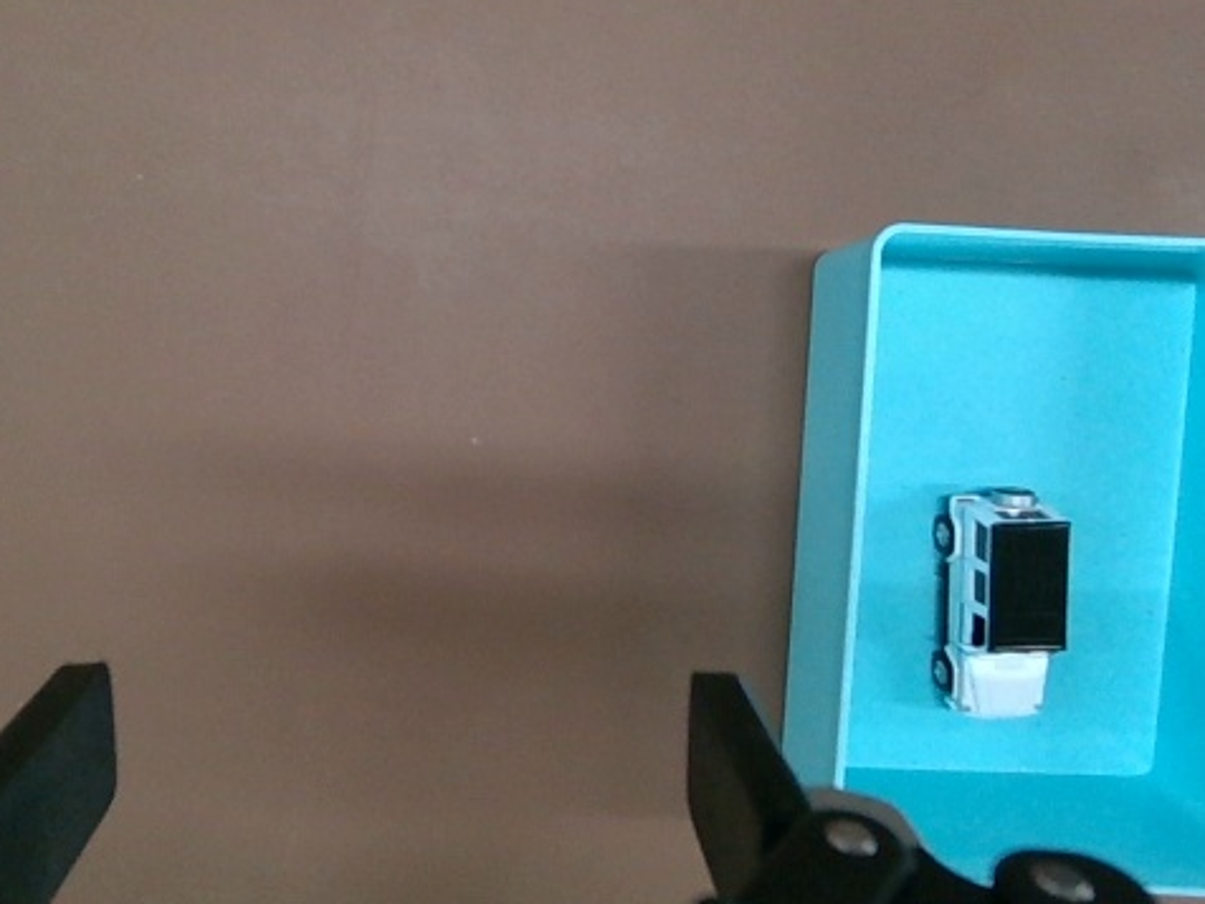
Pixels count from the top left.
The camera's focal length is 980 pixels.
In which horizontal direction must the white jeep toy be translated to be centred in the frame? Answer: left
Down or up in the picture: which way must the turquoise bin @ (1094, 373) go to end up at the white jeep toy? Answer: down
